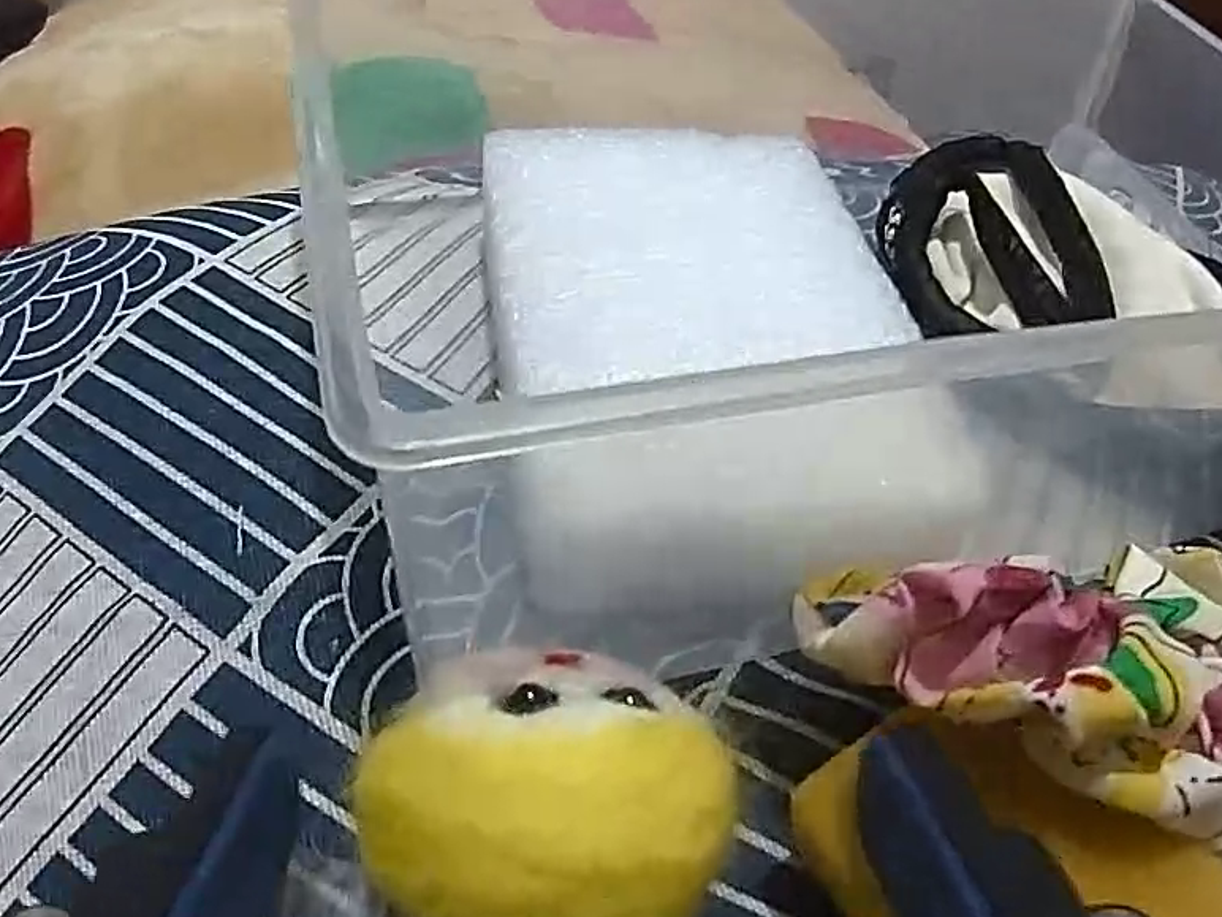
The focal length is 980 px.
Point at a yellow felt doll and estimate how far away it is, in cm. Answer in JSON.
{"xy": [548, 825], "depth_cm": 9.8}
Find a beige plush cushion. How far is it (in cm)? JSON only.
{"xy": [200, 67], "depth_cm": 45.5}
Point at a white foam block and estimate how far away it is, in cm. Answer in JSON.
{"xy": [706, 273], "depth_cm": 17.9}
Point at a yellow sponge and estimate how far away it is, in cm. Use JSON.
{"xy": [1181, 860], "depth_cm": 9.7}
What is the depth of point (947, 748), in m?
0.112
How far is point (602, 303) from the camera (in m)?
0.170
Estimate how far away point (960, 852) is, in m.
0.086
